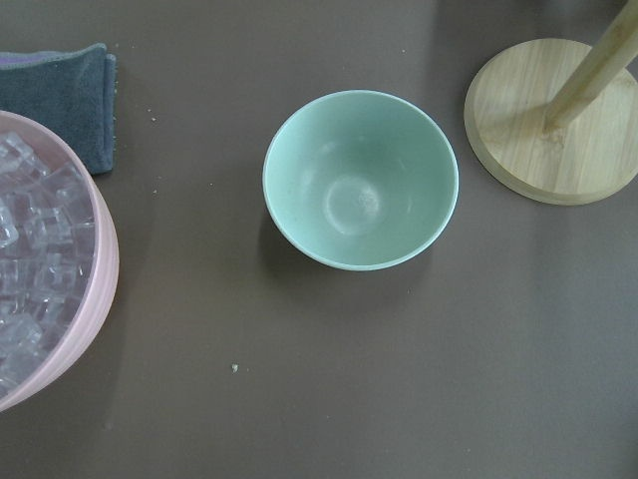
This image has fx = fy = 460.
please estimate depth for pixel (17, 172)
314 millimeters
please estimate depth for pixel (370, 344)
341 millimeters
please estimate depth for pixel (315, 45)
416 millimeters
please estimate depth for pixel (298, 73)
409 millimeters
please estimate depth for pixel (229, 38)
421 millimeters
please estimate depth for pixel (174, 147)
392 millimeters
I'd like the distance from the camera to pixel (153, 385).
338 millimeters
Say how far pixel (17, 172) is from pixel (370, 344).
275 millimeters
